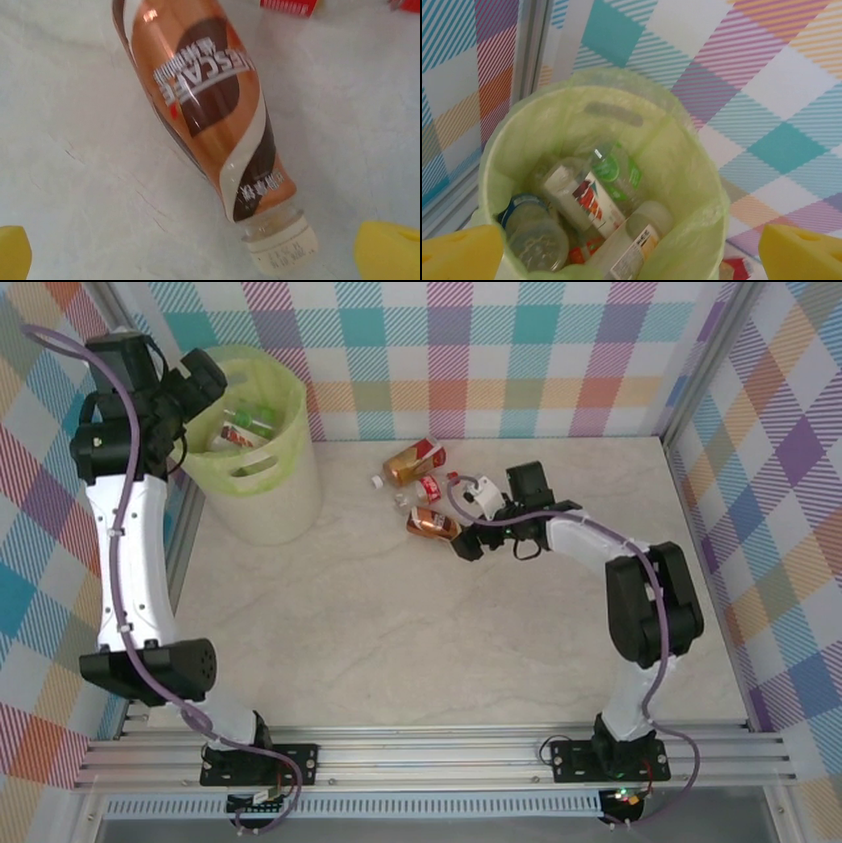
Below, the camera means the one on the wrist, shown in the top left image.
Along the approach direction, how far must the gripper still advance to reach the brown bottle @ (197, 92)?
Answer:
~71 mm
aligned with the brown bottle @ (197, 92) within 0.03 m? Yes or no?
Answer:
yes
